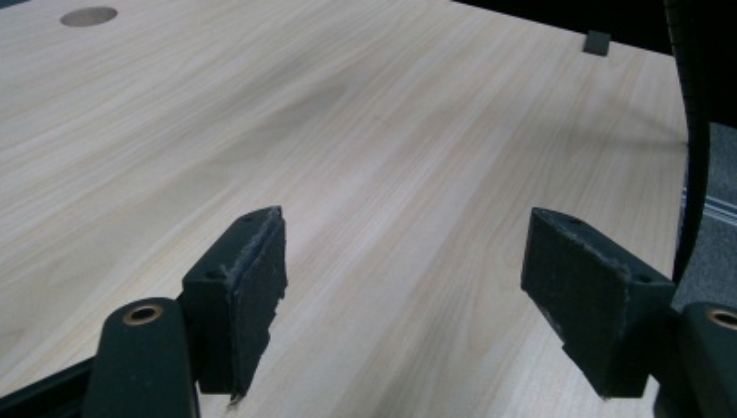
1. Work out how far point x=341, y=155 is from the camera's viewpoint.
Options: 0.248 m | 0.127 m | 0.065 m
0.248 m
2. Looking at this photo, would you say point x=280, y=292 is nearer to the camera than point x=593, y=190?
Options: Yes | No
Yes
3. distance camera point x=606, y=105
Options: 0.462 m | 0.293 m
0.293 m
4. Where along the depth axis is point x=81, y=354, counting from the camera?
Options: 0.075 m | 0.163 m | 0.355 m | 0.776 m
0.163 m
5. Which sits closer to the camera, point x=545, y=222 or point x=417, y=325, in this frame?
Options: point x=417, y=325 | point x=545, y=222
point x=545, y=222
